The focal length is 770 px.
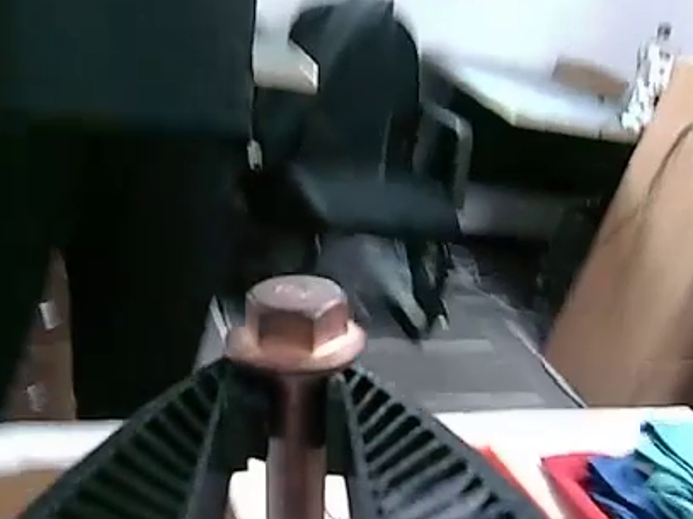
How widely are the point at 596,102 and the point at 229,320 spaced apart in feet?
3.753

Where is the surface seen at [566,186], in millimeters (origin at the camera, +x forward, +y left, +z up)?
(2456, -696, 233)

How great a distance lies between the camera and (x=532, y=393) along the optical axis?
6.308 feet

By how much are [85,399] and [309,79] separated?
803 millimetres

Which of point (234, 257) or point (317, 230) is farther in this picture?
point (234, 257)

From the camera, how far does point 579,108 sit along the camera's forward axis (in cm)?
196.8

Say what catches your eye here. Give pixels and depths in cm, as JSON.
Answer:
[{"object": "copper bolt", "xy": [293, 433], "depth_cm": 13.1}]

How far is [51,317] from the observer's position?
1262 millimetres

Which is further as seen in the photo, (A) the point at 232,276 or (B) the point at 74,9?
(A) the point at 232,276

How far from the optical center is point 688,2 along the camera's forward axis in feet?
7.571

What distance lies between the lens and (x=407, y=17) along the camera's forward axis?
2047mm

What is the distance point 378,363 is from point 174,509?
5.823 ft

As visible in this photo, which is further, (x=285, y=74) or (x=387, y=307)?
(x=387, y=307)

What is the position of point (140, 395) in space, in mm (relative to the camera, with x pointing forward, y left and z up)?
(1026, 276, -182)

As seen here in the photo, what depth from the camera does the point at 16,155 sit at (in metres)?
0.760

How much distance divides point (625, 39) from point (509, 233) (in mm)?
675

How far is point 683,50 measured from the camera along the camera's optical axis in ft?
7.823

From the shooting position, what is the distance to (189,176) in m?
0.885
